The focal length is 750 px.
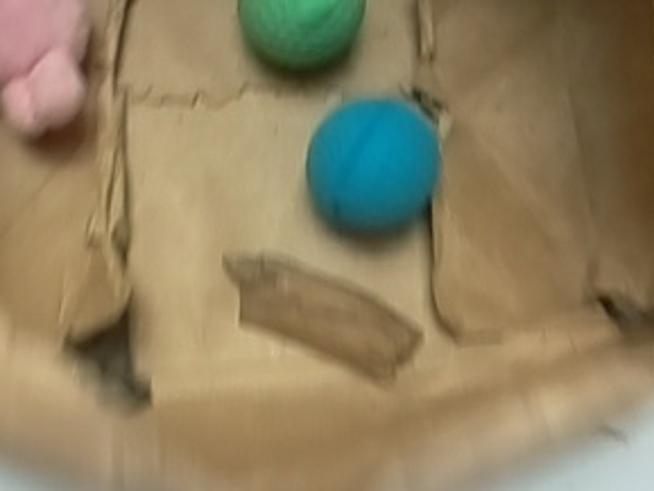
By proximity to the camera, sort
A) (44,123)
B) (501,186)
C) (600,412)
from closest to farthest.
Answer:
(600,412) → (44,123) → (501,186)

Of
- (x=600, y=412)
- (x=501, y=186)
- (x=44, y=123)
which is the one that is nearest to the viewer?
(x=600, y=412)

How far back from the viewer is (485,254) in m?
0.252

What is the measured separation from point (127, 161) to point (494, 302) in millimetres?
129

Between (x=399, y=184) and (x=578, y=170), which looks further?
(x=578, y=170)

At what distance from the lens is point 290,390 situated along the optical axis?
0.785 feet

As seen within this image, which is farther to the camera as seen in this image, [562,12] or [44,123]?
[562,12]

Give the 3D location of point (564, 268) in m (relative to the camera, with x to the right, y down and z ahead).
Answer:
(0.079, 0.007, 0.259)

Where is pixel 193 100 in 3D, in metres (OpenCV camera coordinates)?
(-0.044, -0.049, 0.253)

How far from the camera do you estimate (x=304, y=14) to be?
23.1cm

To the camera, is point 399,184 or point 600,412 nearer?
point 600,412

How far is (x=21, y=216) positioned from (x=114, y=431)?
142mm

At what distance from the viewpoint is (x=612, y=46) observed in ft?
0.866

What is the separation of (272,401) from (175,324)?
1.59 inches

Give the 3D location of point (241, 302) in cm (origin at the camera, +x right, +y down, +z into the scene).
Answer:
(-2.7, 1.8, 24.1)

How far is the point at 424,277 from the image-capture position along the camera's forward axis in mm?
253

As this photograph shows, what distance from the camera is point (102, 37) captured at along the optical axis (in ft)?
0.817

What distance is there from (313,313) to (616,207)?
0.108 meters

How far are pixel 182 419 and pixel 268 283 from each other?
0.050 metres

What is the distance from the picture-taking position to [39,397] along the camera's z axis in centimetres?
11.5

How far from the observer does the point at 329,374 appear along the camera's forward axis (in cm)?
24.2

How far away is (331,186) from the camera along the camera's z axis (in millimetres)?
228

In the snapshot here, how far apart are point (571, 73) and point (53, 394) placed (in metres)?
0.216
